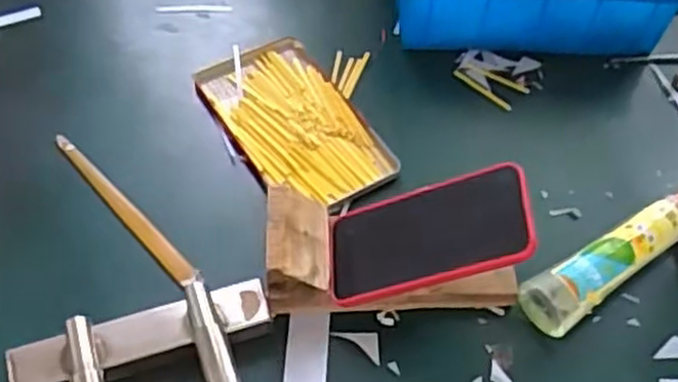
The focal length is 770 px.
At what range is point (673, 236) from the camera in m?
0.656

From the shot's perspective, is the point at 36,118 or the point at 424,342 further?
the point at 36,118

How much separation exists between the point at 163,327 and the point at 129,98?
0.257m

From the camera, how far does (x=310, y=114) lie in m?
0.726

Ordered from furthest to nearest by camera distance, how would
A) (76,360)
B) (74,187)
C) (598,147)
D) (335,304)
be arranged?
(598,147) → (74,187) → (335,304) → (76,360)

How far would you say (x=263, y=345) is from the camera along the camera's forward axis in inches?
23.85

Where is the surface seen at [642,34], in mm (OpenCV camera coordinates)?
(306, -157, 782)

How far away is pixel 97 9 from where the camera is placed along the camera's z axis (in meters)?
0.791

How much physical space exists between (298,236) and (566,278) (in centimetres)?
21.4

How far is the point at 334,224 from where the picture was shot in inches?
25.21

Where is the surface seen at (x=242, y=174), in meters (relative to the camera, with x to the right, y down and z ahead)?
(-0.089, -0.015, 0.708)

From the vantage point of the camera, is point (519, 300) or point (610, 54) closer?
point (519, 300)

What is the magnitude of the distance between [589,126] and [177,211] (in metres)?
0.403

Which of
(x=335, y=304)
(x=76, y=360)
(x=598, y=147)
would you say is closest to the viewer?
(x=76, y=360)

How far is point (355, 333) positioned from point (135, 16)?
0.407 m

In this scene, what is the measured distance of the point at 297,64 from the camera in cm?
76.1

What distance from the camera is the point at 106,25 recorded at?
781mm

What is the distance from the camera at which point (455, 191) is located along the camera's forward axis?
596 millimetres

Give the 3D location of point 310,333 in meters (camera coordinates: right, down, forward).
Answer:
(-0.023, 0.114, 0.613)

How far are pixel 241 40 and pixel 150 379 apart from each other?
37.5 cm

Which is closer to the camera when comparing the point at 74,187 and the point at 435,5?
the point at 74,187

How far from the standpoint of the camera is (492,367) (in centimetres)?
60.2

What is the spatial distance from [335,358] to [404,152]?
0.784 ft
